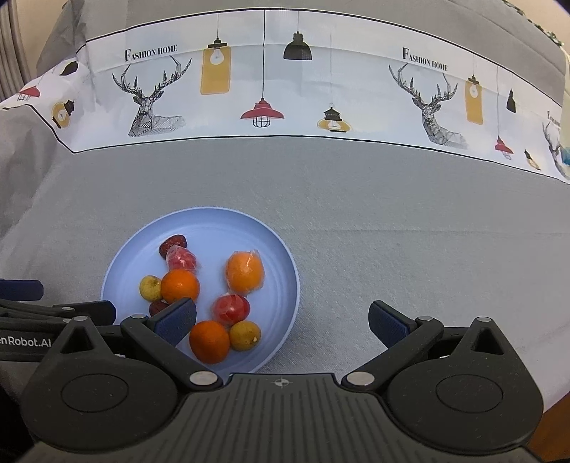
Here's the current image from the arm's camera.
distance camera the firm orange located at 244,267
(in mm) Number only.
242

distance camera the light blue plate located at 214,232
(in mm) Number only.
297

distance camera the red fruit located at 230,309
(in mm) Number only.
225

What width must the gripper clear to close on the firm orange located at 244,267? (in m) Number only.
0.037

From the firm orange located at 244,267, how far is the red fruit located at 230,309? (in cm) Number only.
4.0

